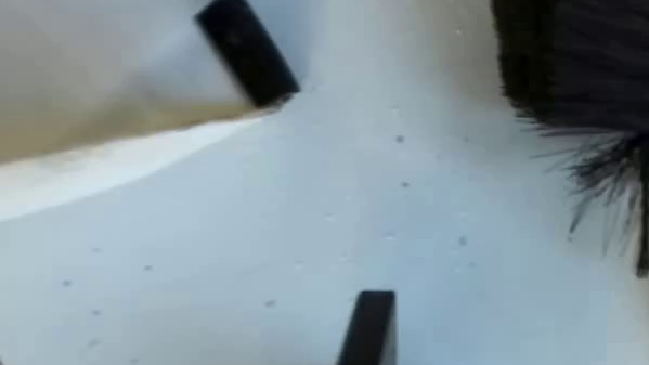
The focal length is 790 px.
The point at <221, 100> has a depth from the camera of 23.7 cm.
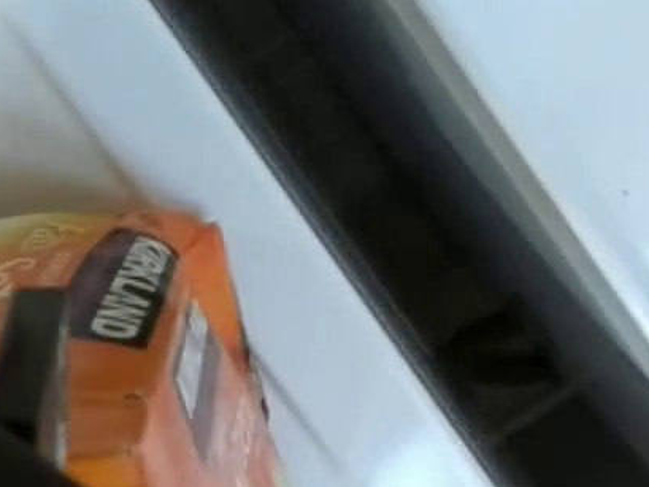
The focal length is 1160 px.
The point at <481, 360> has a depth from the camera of 40.1 cm.
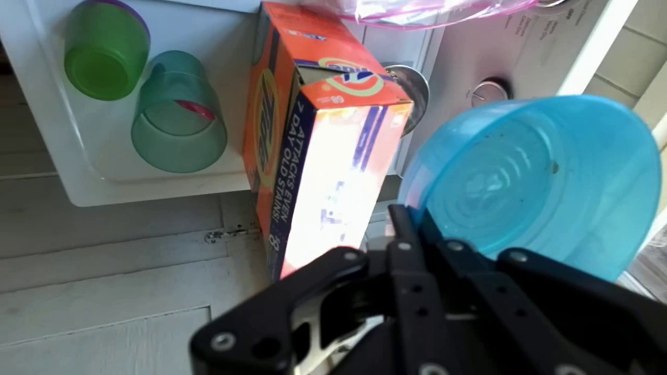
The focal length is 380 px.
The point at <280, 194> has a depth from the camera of 36.9 cm.
